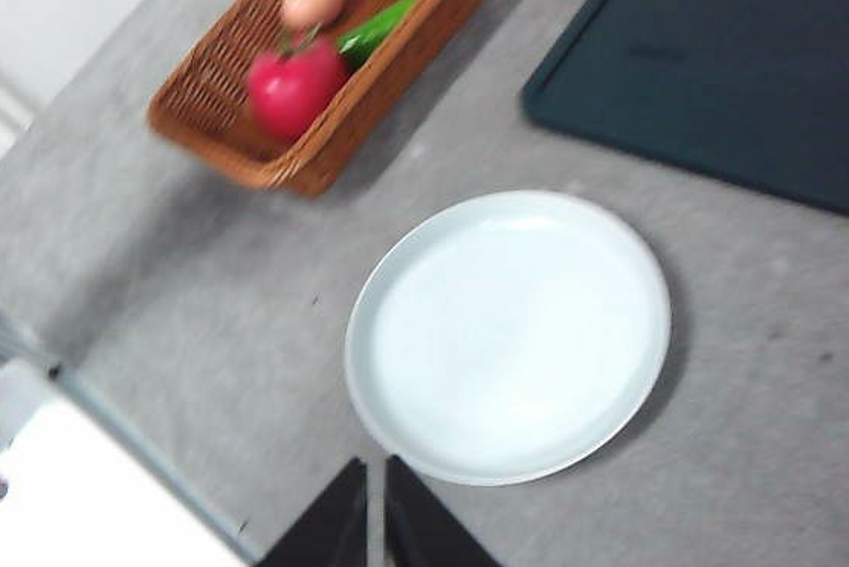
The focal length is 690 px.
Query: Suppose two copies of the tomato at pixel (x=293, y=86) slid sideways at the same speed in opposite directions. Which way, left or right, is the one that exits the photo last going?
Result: right
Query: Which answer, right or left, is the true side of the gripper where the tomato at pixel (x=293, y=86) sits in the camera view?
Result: left
